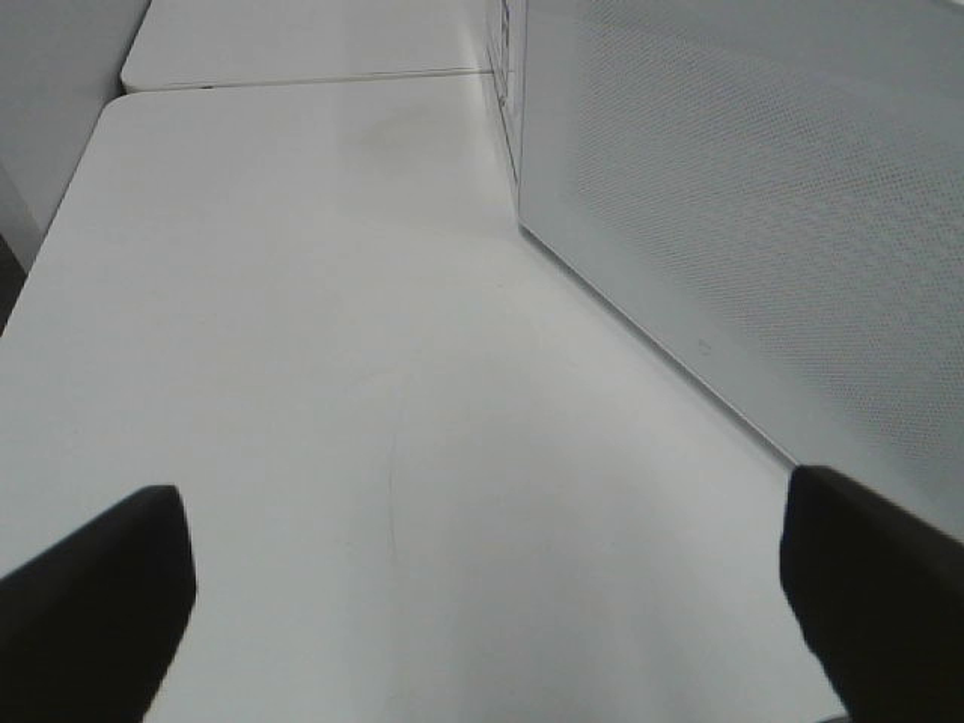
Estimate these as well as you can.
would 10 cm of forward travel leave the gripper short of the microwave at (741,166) Yes
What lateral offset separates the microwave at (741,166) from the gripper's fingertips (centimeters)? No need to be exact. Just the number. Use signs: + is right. +13
